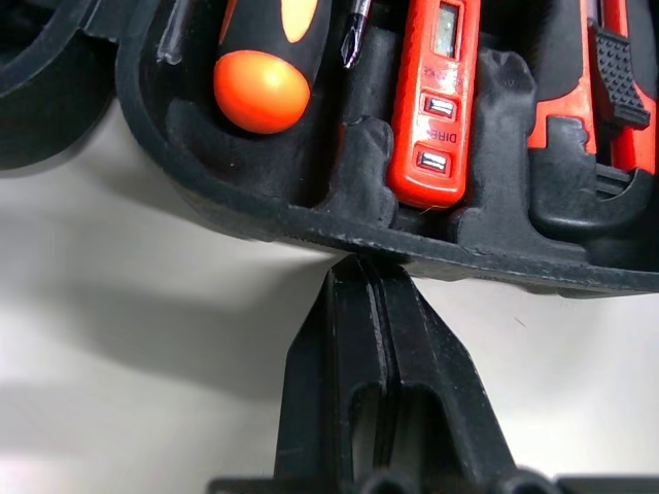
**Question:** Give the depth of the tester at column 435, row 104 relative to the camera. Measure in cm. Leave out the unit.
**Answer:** 10.0

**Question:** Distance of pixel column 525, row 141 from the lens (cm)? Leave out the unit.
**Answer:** 10.5

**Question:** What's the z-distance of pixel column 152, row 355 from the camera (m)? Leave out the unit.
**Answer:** 0.093

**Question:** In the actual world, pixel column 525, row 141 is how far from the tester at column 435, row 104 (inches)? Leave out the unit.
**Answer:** 1.1

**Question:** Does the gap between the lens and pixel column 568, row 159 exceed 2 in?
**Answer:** Yes

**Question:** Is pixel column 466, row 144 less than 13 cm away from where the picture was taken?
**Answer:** Yes

